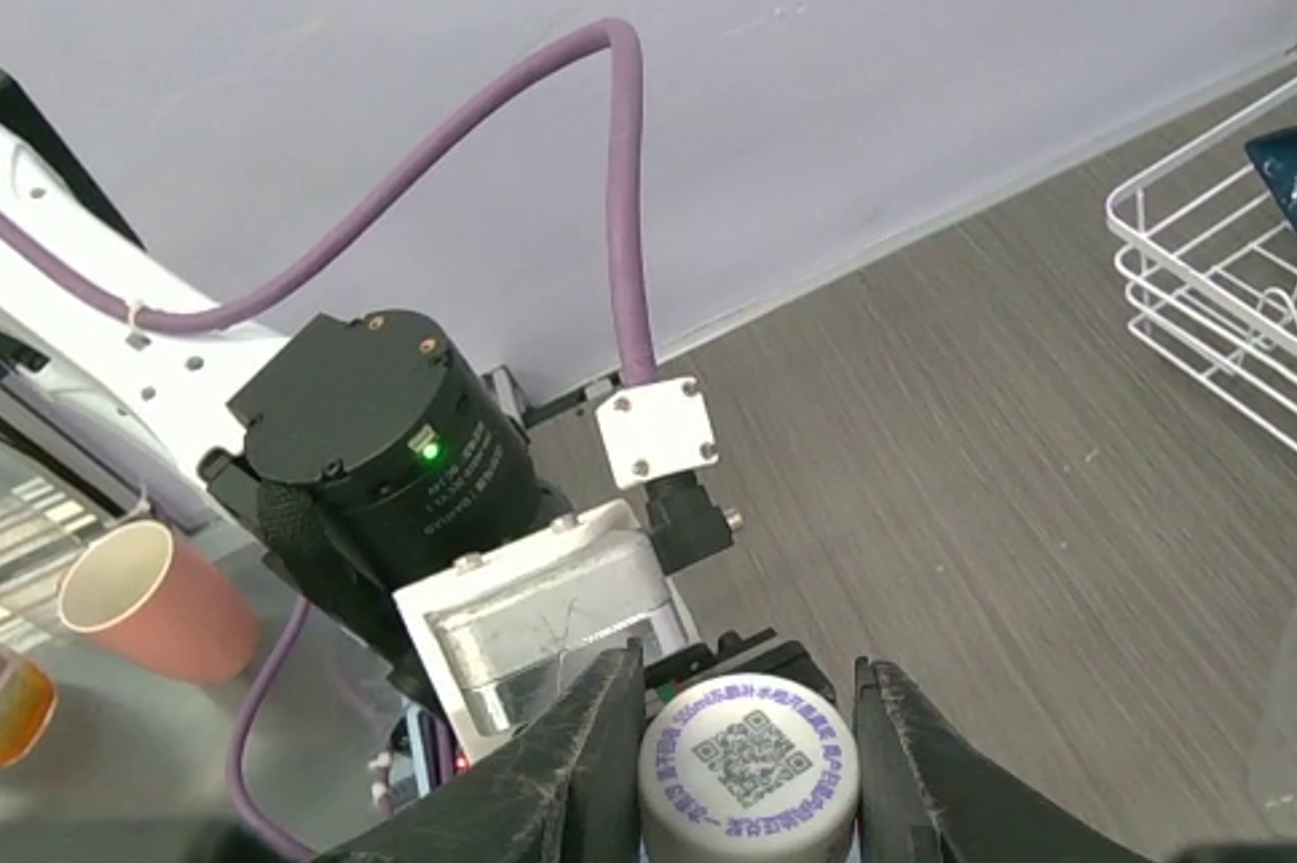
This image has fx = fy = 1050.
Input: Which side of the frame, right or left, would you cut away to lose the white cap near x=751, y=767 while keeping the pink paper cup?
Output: Right.
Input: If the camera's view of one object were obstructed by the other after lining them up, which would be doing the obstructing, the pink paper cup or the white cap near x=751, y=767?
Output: The white cap.
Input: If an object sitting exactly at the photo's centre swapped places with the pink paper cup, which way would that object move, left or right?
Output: Left.
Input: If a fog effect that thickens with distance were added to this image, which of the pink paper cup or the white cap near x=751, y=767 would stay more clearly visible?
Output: The white cap.
